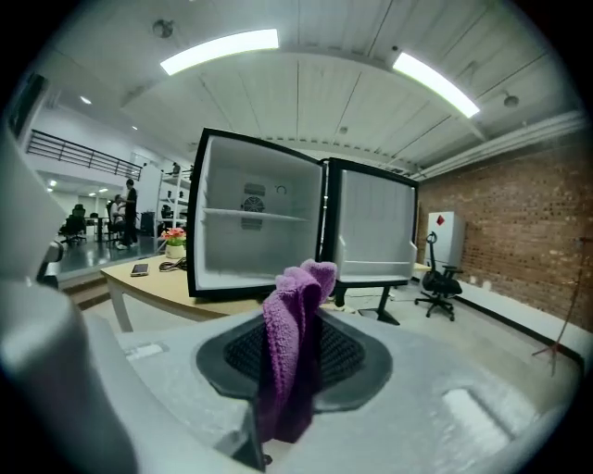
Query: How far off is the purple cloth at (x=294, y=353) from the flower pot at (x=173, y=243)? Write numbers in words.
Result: Ninety-seven centimetres
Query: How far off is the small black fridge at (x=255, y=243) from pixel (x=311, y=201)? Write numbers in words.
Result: Twenty-seven centimetres
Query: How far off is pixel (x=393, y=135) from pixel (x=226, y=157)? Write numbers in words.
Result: Three hundred centimetres
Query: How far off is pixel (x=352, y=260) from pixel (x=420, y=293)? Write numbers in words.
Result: Two hundred seventy-four centimetres
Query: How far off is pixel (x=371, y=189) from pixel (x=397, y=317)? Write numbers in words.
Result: One hundred seventy-eight centimetres
